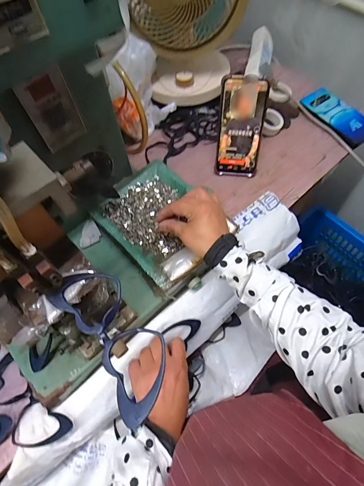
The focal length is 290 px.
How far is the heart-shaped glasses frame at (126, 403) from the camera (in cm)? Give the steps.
Edges: (65, 276), (150, 413)
Real size across the view: about 14.4 cm
Size in pixels = sqrt((150 - 65)^2 + (413 - 276)^2) = 161 px
Distance from the camera = focal length * real size / size in pixels = 290 * 14.4 / 161 = 25.9 cm
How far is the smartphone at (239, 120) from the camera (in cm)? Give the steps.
Edges: (246, 75), (238, 176)
Real size across the view: about 17.7 cm
Size in pixels = sqrt((246 - 238)^2 + (176 - 75)^2) = 101 px
Distance from the camera = focal length * real size / size in pixels = 290 * 17.7 / 101 = 50.8 cm
